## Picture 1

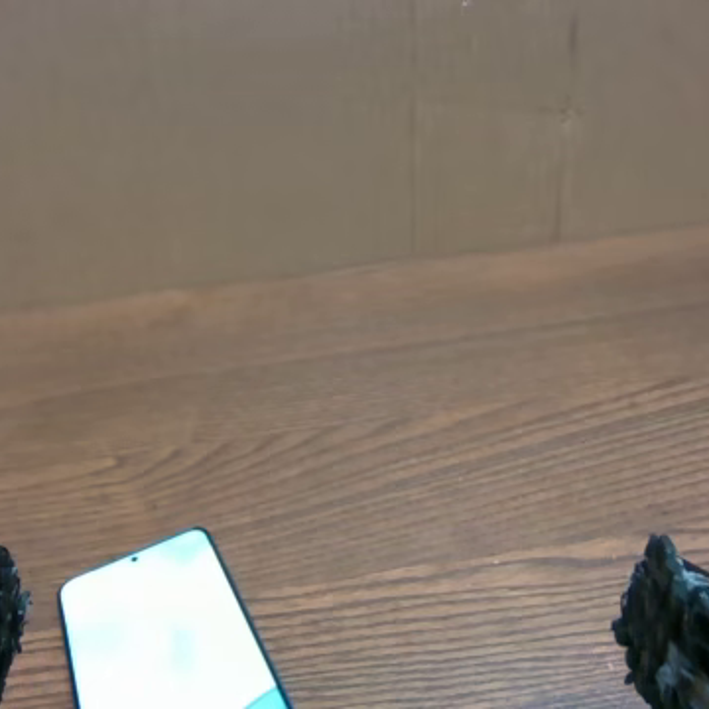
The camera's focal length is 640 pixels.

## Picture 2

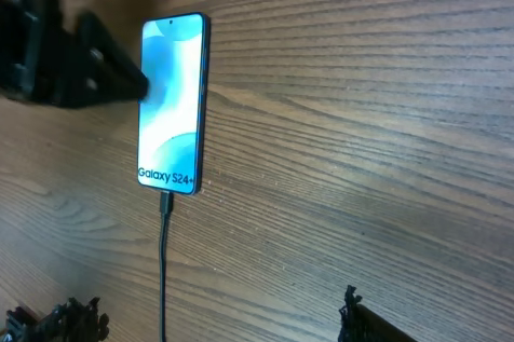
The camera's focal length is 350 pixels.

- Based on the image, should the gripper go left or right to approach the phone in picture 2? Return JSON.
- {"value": "left"}
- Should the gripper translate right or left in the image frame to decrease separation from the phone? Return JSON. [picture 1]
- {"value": "left"}
